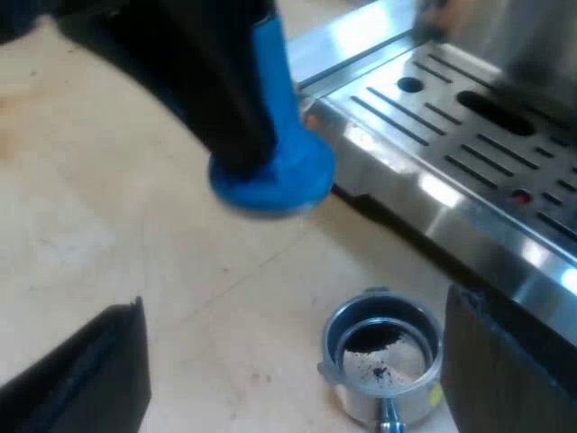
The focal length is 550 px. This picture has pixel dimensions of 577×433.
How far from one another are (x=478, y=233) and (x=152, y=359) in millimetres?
191

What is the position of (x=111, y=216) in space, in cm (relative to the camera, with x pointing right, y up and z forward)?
(-12.6, 0.6, 37.6)

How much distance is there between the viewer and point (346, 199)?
386 millimetres

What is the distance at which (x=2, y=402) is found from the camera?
0.233 ft

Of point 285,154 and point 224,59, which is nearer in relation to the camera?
point 224,59

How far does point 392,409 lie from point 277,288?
0.108m

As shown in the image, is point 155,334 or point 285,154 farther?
point 155,334

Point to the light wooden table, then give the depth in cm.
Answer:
[108, 244], 36.1 cm

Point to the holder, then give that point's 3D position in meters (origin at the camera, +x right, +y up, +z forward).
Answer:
[383, 356], at (0.045, -0.068, 0.287)

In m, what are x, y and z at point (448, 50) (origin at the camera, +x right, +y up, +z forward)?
(0.112, 0.129, 0.408)

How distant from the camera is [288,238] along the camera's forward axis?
14.29 inches

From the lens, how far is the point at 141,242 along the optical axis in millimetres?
361

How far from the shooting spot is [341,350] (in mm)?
284

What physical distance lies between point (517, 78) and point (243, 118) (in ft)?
0.880

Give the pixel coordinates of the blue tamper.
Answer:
(270,176)

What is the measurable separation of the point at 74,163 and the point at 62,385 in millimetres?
370

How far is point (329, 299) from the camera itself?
1.084 ft

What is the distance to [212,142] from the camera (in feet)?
0.637

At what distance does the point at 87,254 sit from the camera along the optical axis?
35.4 cm

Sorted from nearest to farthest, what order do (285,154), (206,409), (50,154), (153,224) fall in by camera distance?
(285,154)
(206,409)
(153,224)
(50,154)
